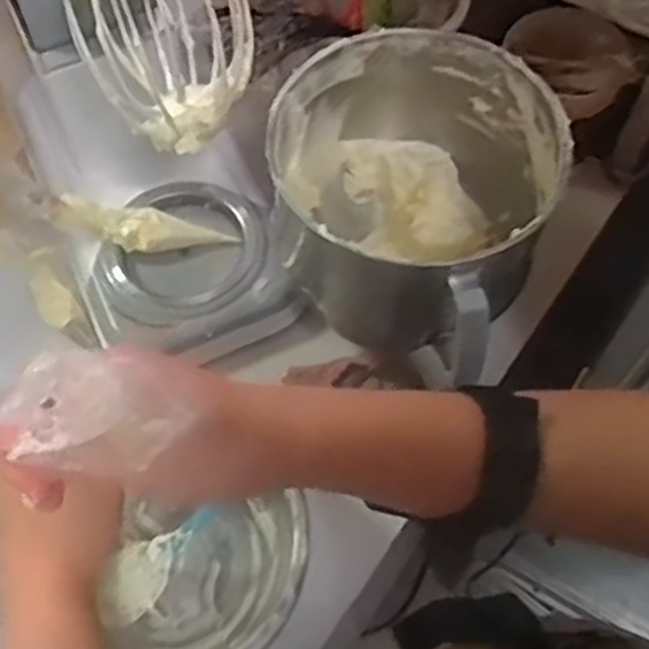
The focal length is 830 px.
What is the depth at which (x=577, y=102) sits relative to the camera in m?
0.88

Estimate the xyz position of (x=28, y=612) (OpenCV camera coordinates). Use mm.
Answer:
(-142, 138, 389)

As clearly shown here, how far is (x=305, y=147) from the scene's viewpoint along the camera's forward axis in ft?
2.45

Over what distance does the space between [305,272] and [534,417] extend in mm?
327

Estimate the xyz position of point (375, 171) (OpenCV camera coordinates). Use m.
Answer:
(0.049, -0.149, 0.811)

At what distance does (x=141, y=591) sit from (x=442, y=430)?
1.292 feet

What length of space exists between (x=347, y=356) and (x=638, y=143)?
15.10 inches

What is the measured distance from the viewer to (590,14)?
784 millimetres

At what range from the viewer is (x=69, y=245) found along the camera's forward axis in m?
0.83

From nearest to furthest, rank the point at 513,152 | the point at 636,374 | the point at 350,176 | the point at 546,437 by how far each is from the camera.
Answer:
the point at 546,437, the point at 636,374, the point at 513,152, the point at 350,176

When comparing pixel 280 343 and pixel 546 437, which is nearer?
pixel 546 437

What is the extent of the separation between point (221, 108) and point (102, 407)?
361 millimetres

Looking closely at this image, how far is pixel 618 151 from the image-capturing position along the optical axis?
2.948 feet

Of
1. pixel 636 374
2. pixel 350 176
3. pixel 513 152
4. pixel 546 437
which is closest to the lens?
pixel 546 437

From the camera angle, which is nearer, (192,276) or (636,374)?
(636,374)

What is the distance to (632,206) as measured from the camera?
2.748 ft

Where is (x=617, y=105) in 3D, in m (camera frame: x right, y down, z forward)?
(0.294, -0.220, 0.853)

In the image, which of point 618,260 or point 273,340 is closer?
point 273,340

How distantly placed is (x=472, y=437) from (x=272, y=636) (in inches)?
11.56

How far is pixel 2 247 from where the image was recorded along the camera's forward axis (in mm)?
825

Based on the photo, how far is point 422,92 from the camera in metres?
0.76

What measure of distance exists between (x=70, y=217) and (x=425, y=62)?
1.162 ft

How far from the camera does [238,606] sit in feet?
2.19
